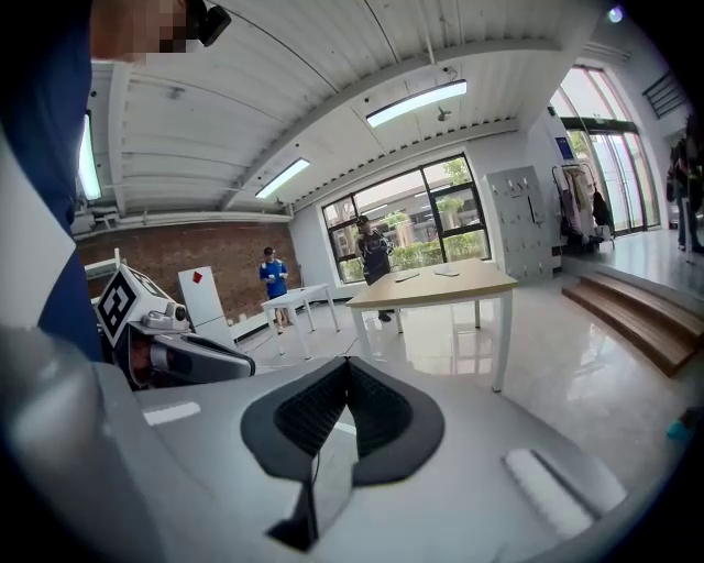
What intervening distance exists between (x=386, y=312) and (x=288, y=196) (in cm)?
332.3

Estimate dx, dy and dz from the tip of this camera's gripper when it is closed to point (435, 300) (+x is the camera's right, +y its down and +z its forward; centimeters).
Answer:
(44.3, 6.5, 69.5)

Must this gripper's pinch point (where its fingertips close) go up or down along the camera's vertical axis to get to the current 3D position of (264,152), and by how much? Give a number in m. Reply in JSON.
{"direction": "up", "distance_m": 1.788}

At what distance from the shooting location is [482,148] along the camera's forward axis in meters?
2.01

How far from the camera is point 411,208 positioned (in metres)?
3.20

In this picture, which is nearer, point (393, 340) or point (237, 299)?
point (393, 340)

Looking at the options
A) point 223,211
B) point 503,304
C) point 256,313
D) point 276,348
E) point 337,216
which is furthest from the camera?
point 337,216

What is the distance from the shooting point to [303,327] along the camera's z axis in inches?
112.09

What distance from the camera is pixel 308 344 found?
2110 mm

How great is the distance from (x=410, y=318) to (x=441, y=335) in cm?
64.9

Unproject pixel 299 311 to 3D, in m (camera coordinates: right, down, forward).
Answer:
(-1.259, 0.835, 3.971)

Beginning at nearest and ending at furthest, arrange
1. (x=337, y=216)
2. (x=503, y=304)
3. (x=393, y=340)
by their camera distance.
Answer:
(x=503, y=304) < (x=393, y=340) < (x=337, y=216)

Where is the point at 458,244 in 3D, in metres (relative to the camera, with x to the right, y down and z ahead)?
(2.121, -0.660, 2.915)

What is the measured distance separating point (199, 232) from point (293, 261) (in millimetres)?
2354

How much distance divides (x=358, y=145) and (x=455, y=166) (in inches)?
76.09

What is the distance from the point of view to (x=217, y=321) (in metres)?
2.07

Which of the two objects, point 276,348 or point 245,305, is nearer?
point 276,348

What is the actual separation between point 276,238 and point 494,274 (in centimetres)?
431.7

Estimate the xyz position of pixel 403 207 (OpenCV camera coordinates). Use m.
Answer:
(1.110, -1.499, 3.273)

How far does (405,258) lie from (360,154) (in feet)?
7.48

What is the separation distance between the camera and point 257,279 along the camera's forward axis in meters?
3.42

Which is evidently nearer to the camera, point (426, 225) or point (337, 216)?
point (426, 225)

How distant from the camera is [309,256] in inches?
168.78

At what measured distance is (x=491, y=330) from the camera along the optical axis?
1292 mm

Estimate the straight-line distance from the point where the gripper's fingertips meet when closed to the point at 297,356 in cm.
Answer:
207.1

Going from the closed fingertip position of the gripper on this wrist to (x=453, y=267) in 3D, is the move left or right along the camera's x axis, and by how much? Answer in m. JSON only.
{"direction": "right", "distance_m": 0.877}

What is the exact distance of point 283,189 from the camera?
3.13m
